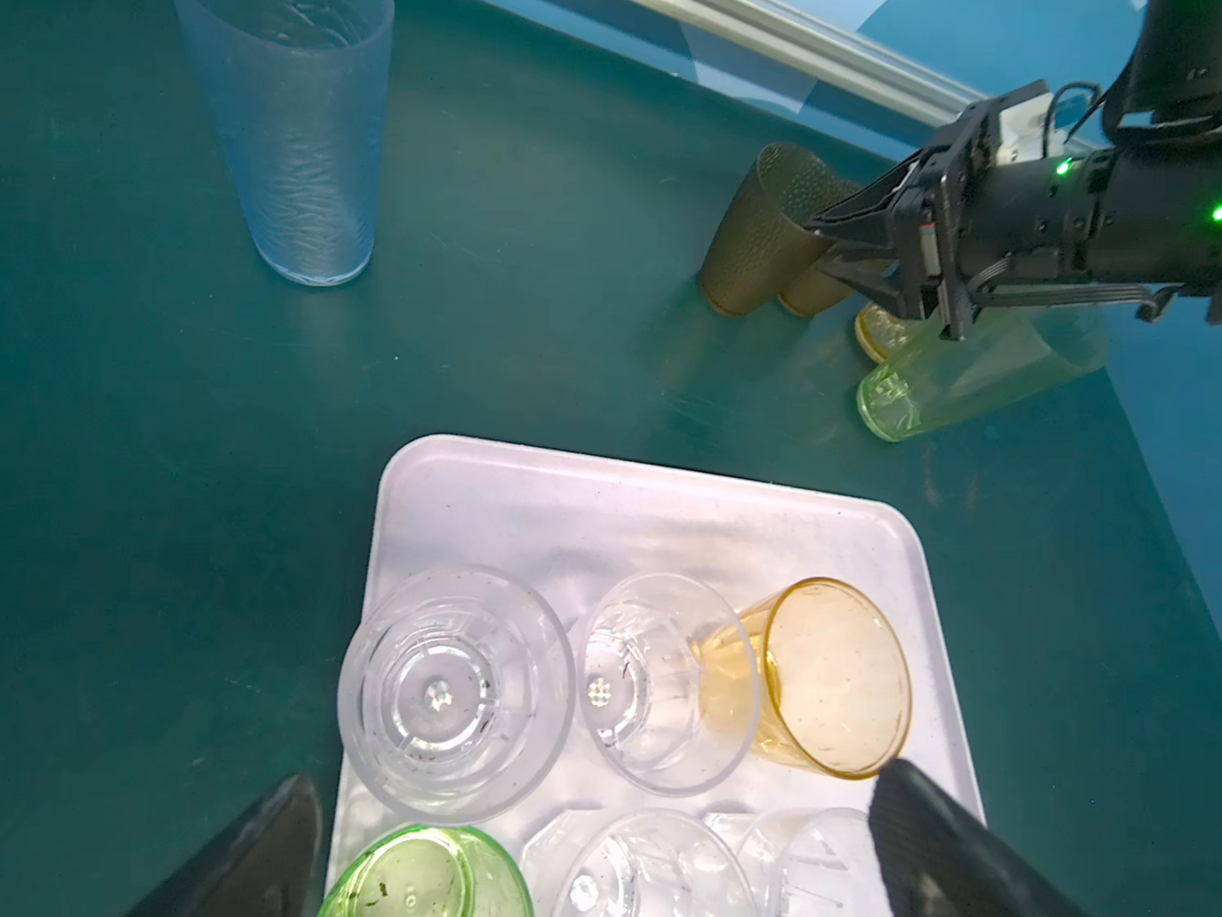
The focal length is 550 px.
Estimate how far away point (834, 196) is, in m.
0.39
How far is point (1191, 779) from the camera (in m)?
0.45
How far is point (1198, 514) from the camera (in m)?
0.56
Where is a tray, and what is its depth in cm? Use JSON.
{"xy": [566, 519], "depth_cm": 32.5}
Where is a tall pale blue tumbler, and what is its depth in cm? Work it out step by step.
Position in the image: (283, 1)
Edges: (214, 120), (388, 65)
Size in pixels = sqrt((388 - 214)**2 + (120 - 65)**2) = 182 px
True size ~ 7.8 cm
Distance = focal length * true size / size in pixels = 550 * 7.8 / 182 = 23.6 cm
